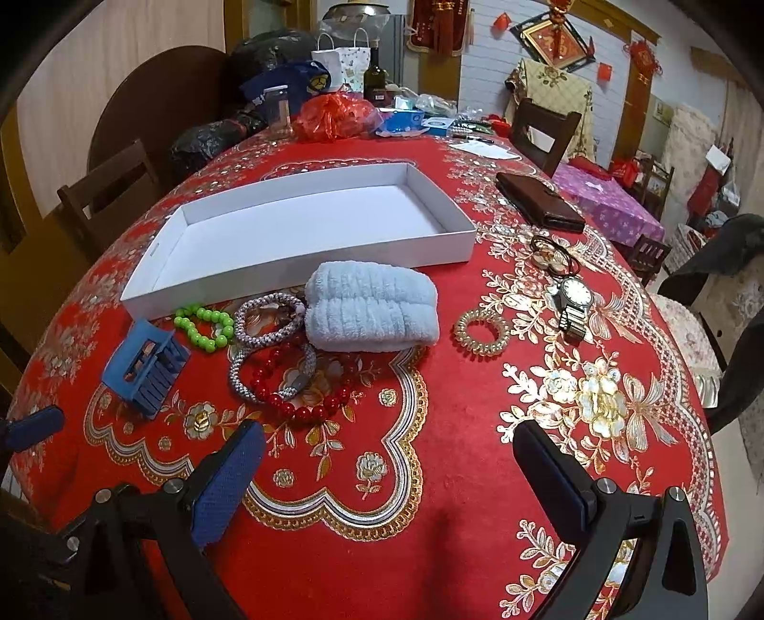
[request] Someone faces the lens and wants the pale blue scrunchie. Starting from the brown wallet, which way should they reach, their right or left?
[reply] Right
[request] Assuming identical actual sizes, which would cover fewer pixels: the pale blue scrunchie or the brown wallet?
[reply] The brown wallet
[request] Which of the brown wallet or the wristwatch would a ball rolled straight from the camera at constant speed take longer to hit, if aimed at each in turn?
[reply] The brown wallet
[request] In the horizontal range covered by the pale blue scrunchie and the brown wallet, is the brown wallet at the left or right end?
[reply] Right
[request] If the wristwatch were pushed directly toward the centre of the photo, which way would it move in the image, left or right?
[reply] Left
